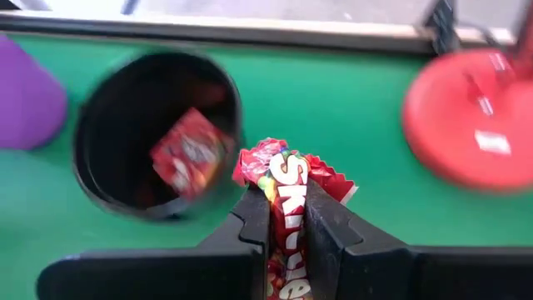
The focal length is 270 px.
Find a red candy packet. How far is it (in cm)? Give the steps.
Location: (189, 152)
Endpoints: (167, 182), (215, 127)
Apparent span = sqrt((215 - 167)^2 + (182 - 127)^2) = 73 px
Physical span ≈ 8.2 cm
Depth = focal length * physical span / apparent span = 270 * 8.2 / 73 = 30.3 cm
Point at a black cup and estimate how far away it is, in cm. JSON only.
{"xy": [141, 99], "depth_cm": 27.4}
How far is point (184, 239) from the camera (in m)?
0.301
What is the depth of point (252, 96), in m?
0.341
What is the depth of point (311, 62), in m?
0.342
